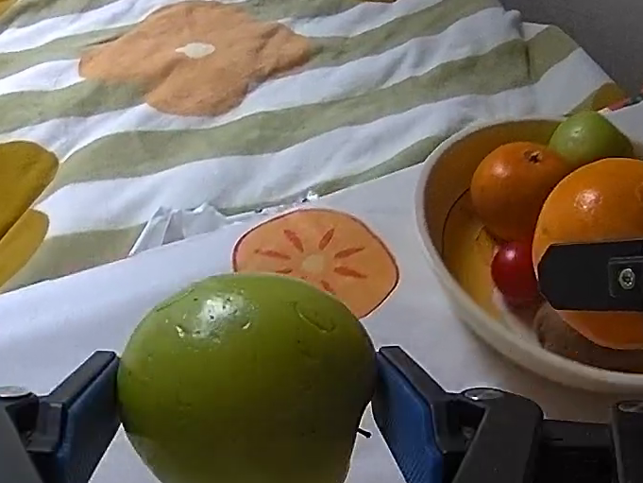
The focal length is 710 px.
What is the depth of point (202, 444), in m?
0.123
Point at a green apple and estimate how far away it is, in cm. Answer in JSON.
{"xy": [247, 379], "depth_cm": 12.2}
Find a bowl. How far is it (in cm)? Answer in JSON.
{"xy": [467, 251], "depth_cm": 36.0}
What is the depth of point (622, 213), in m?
0.179
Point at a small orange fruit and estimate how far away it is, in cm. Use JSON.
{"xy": [515, 179], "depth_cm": 34.5}
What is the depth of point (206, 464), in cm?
12.4
